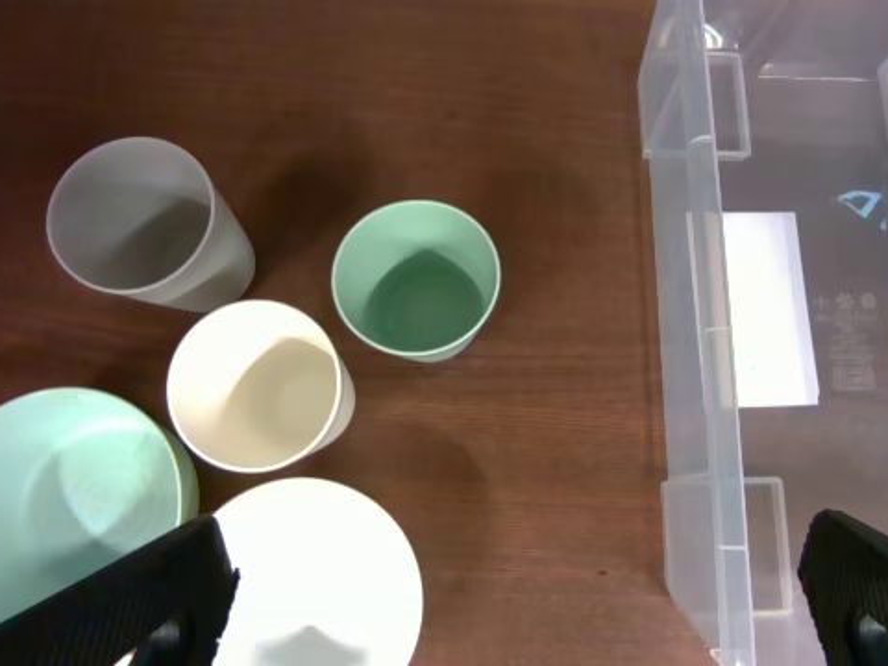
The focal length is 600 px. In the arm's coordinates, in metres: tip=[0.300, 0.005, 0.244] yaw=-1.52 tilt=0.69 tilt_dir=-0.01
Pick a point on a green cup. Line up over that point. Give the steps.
Green cup: pixel (417, 267)
Spot straight below the gripper: (498, 495)
Error right in the image: about -0.050 m
Error up in the image: about 0.131 m
Image right, in the arm's axes = (cos(yaw), sin(yaw)) = (cos(-1.52), sin(-1.52)) = (0.051, -0.999)
Image up, in the arm's axes = (-sin(yaw), cos(yaw)) = (0.999, 0.051)
Move = error right * image right + error up * image up = -0.050 * (0.051, -0.999) + 0.131 * (0.999, 0.051) = (0.128, 0.057) m
Target = tip + move = (0.300, 0.005) + (0.128, 0.057) = (0.428, 0.062) m
Distance to move = sqrt(0.128^2 + 0.057^2) = 0.140 m
Already lined up (within 0.02 m)? 0.140 >= 0.02, so no
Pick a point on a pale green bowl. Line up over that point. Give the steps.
Pale green bowl: pixel (63, 483)
Spot straight below the gripper: (498, 495)
Error right in the image: about -0.240 m
Error up in the image: about 0.002 m
Image right, in the arm's axes = (cos(yaw), sin(yaw)) = (cos(-1.52), sin(-1.52)) = (0.051, -0.999)
Image up, in the arm's axes = (-sin(yaw), cos(yaw)) = (0.999, 0.051)
Move = error right * image right + error up * image up = -0.240 * (0.051, -0.999) + 0.002 * (0.999, 0.051) = (-0.010, 0.240) m
Target = tip + move = (0.300, 0.005) + (-0.010, 0.240) = (0.290, 0.245) m
Distance to move = sqrt((-0.010)^2 + 0.240^2) = 0.240 m
Already lined up (within 0.02 m)? 0.240 >= 0.02, so no
